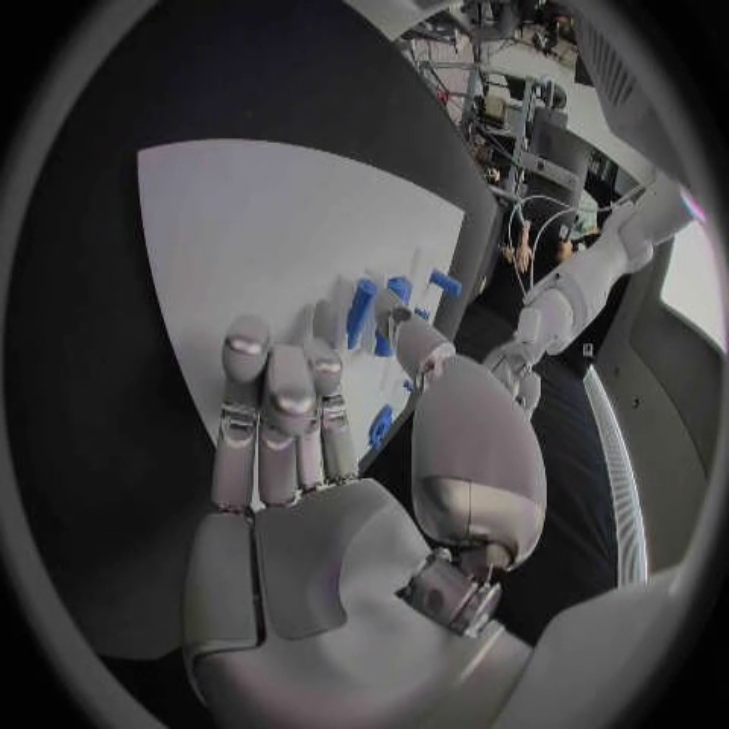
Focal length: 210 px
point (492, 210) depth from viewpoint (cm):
46.2
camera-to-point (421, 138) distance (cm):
14.0
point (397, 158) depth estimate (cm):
13.4
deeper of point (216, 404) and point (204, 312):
point (216, 404)
